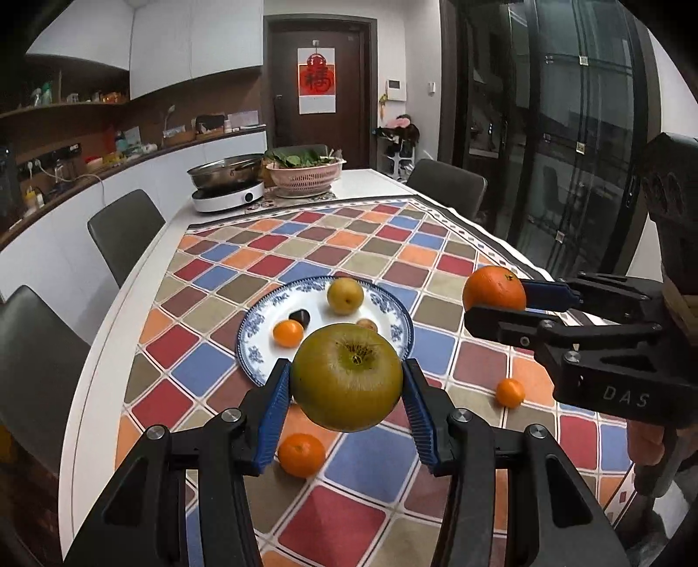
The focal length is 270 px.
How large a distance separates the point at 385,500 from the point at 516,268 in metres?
0.49

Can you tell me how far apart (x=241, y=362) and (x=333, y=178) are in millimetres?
687

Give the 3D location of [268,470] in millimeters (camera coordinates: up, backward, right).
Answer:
(-156, -197, -70)

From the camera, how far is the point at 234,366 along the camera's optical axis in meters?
0.29

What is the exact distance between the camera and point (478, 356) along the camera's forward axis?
300mm

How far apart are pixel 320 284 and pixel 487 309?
30.4 centimetres

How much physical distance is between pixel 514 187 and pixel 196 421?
1.79 m

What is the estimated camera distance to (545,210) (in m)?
1.11

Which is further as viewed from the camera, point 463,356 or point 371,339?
point 463,356

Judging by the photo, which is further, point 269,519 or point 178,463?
point 269,519

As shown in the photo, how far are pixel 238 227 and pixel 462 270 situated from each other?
532 millimetres

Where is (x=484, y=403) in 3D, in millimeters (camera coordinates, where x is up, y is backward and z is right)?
(-115, -246, 149)

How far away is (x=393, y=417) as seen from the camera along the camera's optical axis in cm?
24.3

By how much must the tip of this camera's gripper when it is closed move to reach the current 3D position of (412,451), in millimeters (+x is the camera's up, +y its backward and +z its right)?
(-107, -82, 61)

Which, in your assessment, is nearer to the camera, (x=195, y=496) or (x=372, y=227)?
(x=195, y=496)

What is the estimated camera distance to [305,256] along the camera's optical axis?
497mm

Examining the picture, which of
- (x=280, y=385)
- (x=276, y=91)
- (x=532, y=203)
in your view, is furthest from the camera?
(x=276, y=91)

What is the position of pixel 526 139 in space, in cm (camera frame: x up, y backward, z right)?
(89.4, -107.2, 102.4)

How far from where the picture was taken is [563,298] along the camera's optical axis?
0.403 ft

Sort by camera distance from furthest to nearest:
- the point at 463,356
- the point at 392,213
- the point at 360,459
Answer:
1. the point at 392,213
2. the point at 463,356
3. the point at 360,459

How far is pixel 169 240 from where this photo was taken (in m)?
0.60

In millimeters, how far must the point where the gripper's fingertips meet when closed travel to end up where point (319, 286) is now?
279

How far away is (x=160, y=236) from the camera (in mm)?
631

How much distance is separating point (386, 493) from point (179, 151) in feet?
6.90

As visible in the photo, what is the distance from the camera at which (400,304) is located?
0.36 metres

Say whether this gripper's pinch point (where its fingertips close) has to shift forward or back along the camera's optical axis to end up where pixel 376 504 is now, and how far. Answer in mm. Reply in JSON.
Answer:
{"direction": "forward", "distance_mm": 42}

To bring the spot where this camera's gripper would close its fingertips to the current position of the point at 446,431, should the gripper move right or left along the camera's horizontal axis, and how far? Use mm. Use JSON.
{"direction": "right", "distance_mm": 31}
